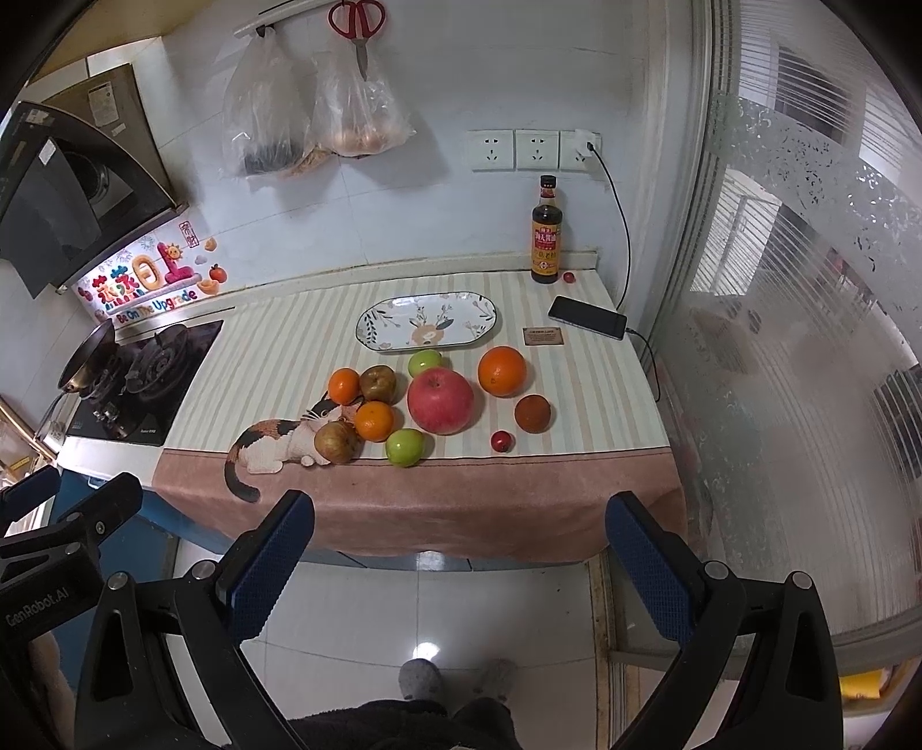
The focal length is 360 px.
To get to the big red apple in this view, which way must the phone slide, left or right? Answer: Left
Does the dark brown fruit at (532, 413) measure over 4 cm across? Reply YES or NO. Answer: YES
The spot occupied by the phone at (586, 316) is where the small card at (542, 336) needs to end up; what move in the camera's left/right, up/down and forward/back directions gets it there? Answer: 10.0 cm to the right / 4.7 cm up / 1.5 cm forward
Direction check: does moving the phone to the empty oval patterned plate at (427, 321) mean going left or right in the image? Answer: Left
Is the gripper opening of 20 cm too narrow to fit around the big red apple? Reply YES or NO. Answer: NO
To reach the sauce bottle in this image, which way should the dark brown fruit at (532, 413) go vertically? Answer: Up
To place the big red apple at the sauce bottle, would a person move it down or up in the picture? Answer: Up
